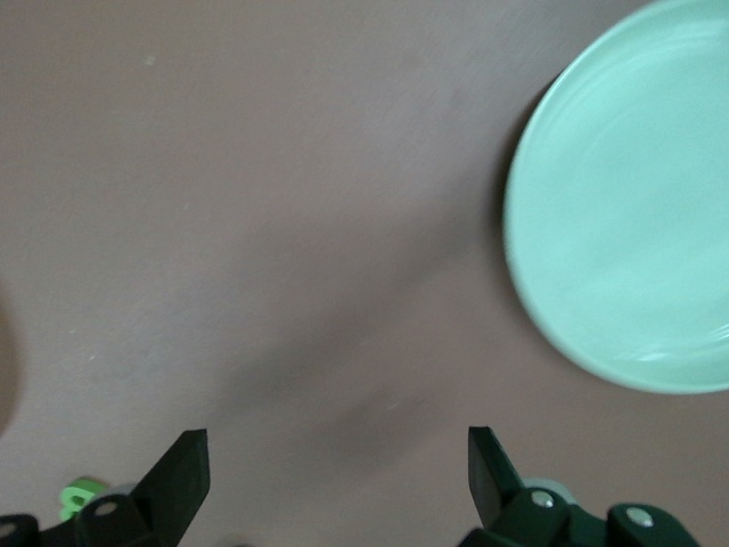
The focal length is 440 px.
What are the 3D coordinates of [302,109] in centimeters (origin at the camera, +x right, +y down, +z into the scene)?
(-3.6, -9.1, 24.3)

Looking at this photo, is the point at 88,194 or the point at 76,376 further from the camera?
the point at 76,376

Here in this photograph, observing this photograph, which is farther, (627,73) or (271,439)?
(271,439)

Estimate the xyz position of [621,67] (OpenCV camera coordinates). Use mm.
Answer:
(130, -106, 224)

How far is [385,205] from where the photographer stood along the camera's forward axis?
251 mm

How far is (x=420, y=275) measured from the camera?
258 mm

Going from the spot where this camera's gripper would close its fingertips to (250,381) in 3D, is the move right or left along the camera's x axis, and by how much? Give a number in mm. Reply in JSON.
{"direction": "left", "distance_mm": 63}

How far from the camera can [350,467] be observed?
0.935 feet

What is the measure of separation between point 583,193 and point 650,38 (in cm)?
7.9

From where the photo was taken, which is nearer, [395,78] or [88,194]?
[395,78]

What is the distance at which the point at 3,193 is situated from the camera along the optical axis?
26.2 centimetres

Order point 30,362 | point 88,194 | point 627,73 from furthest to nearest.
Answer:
point 30,362 > point 88,194 > point 627,73

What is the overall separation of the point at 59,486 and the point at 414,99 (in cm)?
34.2

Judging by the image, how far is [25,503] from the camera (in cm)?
30.4

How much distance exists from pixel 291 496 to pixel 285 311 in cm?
12.8

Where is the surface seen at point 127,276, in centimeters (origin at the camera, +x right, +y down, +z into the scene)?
(-14.7, 0.1, 26.7)

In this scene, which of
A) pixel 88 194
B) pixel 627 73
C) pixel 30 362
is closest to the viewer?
pixel 627 73

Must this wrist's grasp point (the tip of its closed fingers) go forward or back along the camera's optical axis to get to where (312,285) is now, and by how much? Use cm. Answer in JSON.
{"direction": "forward", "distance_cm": 9.9}

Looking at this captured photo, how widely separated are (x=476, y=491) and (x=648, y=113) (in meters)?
0.21

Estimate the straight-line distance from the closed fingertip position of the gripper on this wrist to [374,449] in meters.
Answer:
0.13

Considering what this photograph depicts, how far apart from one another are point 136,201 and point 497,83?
21.5cm

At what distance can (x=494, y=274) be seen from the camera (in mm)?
255

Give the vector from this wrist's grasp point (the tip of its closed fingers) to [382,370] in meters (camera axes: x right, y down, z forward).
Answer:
(0.020, -0.001, 0.107)

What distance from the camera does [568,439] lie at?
0.897 ft

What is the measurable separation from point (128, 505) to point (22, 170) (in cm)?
24.3

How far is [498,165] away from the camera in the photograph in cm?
24.3

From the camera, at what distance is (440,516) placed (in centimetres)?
28.9
